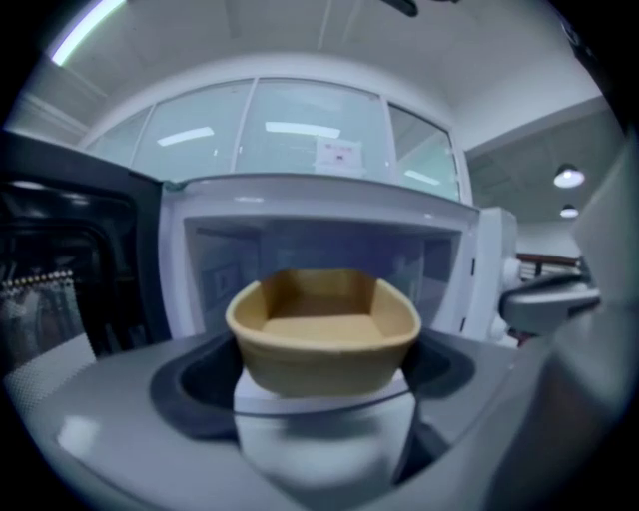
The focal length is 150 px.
Who's closer to the camera, the spot at column 441, row 218 or the spot at column 327, row 158?
The spot at column 441, row 218
From the camera, how far is the spot at column 243, row 139?
76.2 cm
Work out how far the spot at column 423, row 163 is from the spot at column 327, row 158.
113.3 cm
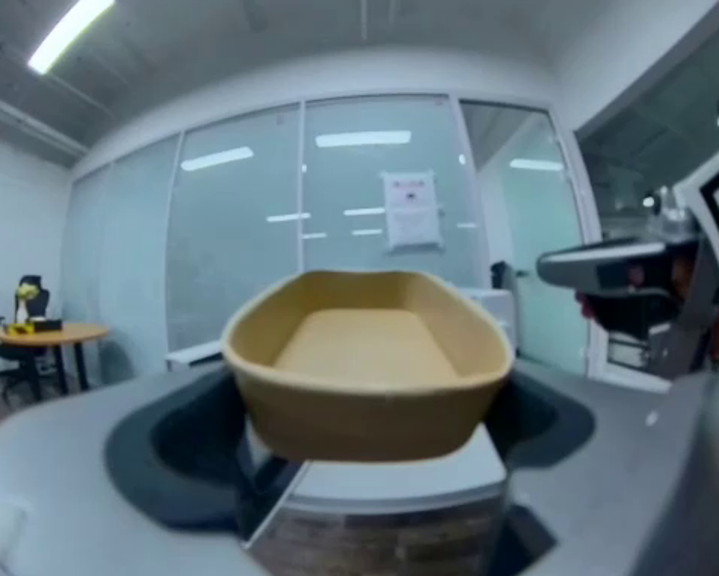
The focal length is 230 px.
From the camera, how far is the spot at column 476, row 133?
136.6 cm
Work out how far the spot at column 558, row 168 is from the spot at column 215, row 64.
315.2 cm
